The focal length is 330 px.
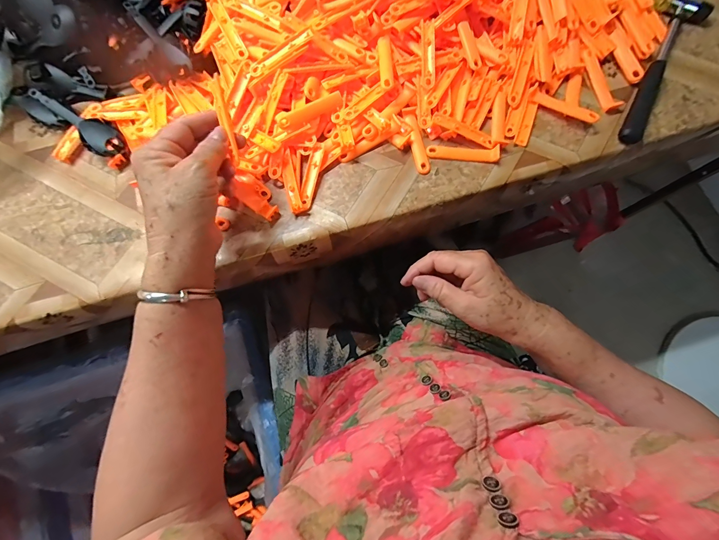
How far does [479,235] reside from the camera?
119.6cm

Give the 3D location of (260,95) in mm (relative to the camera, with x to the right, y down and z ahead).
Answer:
(-107, -189, 361)

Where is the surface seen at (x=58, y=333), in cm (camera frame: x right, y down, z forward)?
(-34.1, 7.2, 37.7)

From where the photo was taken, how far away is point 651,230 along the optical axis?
117.7cm

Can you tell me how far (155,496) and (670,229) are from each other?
5.298 ft

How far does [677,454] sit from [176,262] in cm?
34.3

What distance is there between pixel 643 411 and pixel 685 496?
0.143m

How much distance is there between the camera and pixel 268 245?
352mm

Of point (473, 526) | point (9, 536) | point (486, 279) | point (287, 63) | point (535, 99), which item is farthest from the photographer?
point (9, 536)

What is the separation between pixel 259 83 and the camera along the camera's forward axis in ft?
1.174

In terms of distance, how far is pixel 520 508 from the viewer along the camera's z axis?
20.1 centimetres

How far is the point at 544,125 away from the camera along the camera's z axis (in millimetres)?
384

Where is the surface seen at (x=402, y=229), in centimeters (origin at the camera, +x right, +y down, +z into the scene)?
(5.0, -4.6, 38.4)

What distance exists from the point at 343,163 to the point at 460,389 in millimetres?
265

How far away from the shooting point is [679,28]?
43.0cm

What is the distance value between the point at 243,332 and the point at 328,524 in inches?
18.03

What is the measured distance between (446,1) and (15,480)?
1112mm

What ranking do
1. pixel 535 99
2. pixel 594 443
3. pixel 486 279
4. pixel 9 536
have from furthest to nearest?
1. pixel 9 536
2. pixel 535 99
3. pixel 486 279
4. pixel 594 443

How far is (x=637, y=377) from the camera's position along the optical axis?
0.306 metres

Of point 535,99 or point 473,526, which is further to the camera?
point 535,99

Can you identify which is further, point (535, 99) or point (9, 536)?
point (9, 536)

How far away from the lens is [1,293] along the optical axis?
0.343m

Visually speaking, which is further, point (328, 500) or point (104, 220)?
point (104, 220)
